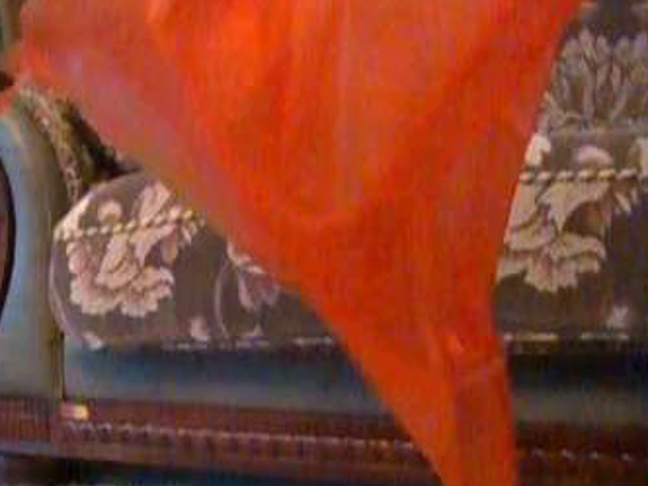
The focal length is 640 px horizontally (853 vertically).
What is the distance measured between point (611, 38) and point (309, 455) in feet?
3.089

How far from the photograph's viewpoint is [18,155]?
3.502ft

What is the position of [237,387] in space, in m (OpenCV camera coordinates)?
(-0.148, 0.184, 1.060)

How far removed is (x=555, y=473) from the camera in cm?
100.3

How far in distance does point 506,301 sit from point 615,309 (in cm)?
13.1

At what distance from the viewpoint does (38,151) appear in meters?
1.078

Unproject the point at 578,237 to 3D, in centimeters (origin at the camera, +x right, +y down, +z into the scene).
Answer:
(32.4, -0.2, 89.7)

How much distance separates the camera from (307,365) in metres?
1.037

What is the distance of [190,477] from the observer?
1149mm

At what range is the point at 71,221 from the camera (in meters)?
1.017

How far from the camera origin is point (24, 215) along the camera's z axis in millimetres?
1074

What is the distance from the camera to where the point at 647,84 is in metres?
1.443

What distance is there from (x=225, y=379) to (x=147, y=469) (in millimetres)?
261

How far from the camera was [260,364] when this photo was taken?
1.043 metres

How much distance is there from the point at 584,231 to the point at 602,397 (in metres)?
0.216

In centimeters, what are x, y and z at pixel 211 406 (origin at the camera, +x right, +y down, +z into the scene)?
(-19.5, 21.3, 107.4)
